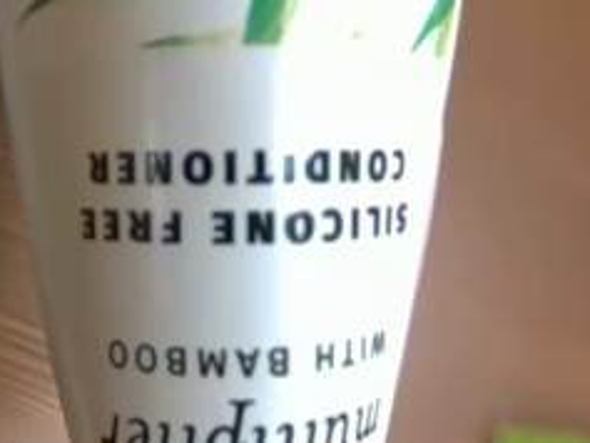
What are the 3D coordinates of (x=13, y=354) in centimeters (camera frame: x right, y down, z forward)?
(-14.8, 7.0, 41.2)

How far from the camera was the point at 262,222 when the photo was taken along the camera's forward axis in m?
0.056

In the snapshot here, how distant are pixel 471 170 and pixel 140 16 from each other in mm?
463

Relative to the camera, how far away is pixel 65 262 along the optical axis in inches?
2.35

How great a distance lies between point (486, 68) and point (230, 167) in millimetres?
483

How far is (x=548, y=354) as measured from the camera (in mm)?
503

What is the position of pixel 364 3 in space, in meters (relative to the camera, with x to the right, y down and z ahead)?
(0.005, -0.015, 0.058)

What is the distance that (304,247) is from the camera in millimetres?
57

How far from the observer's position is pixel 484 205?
502 mm

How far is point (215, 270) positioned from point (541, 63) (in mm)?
506

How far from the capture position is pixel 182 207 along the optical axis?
0.055 metres

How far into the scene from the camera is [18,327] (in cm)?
41.4

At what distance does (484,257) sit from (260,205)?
457 mm

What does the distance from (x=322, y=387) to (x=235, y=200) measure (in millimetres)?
15

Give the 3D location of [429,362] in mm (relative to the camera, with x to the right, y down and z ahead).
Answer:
(77, 82, 479)

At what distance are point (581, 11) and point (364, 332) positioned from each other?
52.8 cm

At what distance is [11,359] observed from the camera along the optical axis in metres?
0.411

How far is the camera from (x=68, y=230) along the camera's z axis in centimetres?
5.9
